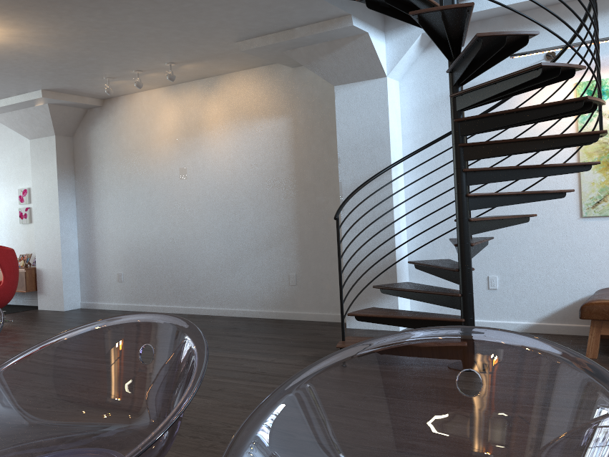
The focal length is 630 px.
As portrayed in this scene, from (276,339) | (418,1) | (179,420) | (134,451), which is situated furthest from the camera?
(276,339)

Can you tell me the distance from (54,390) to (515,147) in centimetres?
400

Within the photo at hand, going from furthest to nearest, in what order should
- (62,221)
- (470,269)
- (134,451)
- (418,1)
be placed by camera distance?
(62,221) → (470,269) → (418,1) → (134,451)

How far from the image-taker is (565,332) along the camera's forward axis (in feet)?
19.2

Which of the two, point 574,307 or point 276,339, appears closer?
point 574,307

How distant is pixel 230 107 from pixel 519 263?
3.84 meters

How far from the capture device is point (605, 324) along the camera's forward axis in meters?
4.88

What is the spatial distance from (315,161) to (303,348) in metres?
2.31

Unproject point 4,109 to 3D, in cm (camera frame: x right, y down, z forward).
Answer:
(-422, -167, 881)

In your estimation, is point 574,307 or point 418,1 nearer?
point 418,1

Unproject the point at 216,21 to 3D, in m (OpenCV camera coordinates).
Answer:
(-0.80, -1.87, 5.70)

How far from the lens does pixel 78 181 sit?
30.5 ft

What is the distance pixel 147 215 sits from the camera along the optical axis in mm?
8571

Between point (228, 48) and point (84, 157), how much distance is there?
364cm

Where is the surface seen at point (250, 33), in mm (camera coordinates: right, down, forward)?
(-521, -1891, 6111)

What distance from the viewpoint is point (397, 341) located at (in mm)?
989

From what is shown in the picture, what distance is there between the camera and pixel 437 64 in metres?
6.37

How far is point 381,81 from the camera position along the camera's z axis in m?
6.37

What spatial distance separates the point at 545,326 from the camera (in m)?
5.93

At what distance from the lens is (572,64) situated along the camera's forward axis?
3.93m

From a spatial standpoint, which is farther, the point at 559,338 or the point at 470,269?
the point at 559,338

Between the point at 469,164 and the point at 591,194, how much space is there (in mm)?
1137

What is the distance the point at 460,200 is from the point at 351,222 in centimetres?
198
